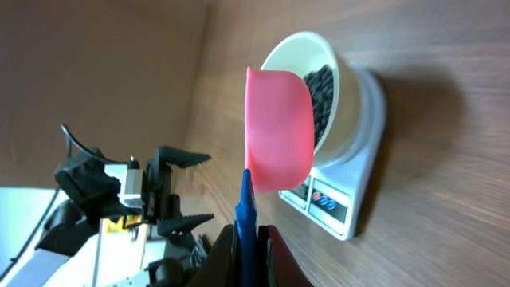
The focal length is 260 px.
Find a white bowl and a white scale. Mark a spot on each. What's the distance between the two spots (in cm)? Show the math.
White bowl: at (304, 52), depth ≈ 33.6 cm
White scale: at (327, 198), depth ≈ 34.5 cm
Gap across the image ≈ 19.6 cm
Depth gap = 34.5 − 33.6 = 0.9 cm
Total distance = √(gap across the image² + depth gap²) = √(19.6² + 0.9²) = 19.6 cm
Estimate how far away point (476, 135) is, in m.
0.230
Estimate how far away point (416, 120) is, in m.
0.276
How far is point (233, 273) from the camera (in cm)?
7.2
